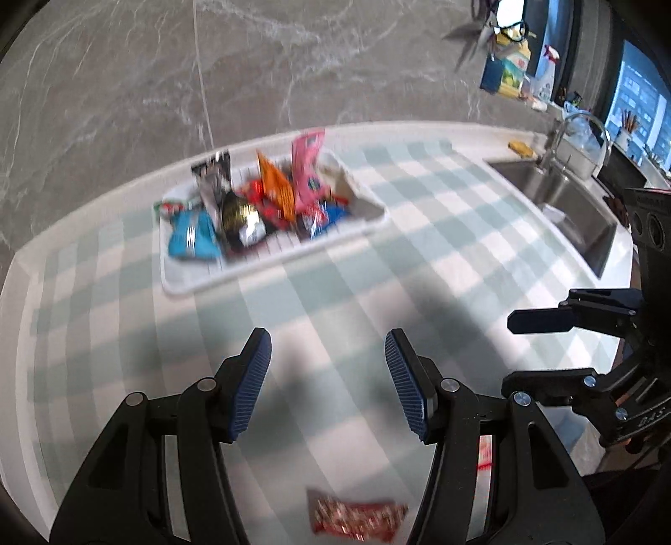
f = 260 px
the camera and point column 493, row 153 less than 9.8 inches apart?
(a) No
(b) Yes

(a) No

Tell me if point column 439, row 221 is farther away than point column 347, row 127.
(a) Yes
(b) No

(b) No

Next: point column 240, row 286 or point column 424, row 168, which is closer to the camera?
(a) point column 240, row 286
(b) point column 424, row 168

(a) point column 240, row 286

